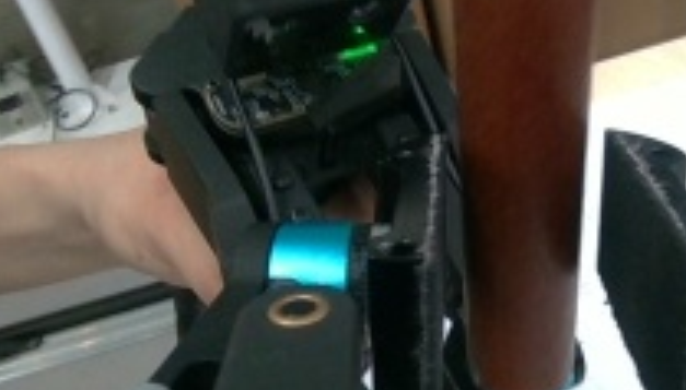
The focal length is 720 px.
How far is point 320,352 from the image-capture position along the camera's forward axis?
6.3 cm

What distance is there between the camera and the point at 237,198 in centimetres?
16.3

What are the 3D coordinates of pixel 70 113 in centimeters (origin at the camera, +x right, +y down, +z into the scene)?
(-85.3, -26.5, 241.4)

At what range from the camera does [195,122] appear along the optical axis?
0.17 meters

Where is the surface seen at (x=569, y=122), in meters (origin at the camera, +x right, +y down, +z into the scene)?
(0.027, -0.009, 0.082)

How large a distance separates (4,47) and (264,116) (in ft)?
9.17

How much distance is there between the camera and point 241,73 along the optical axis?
7.01 inches

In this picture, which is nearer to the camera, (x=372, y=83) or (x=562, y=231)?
(x=562, y=231)

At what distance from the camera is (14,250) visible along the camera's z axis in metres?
0.30

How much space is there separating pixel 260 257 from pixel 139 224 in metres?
0.18

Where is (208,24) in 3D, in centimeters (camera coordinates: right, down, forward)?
(-3.0, -4.0, 17.0)

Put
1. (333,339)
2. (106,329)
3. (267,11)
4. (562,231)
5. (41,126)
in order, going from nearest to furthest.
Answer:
(333,339) < (562,231) < (267,11) < (106,329) < (41,126)

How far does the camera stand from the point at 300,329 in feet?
0.22

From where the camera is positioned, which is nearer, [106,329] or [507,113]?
[507,113]

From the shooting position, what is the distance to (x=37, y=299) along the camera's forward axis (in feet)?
5.70

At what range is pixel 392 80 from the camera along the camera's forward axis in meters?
0.19

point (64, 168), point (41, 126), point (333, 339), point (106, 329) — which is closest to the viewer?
point (333, 339)

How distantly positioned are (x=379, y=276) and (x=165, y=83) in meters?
0.12

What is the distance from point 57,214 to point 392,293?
0.24 metres

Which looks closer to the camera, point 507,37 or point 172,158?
point 507,37

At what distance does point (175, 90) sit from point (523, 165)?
0.12 meters

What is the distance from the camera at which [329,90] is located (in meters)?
0.18
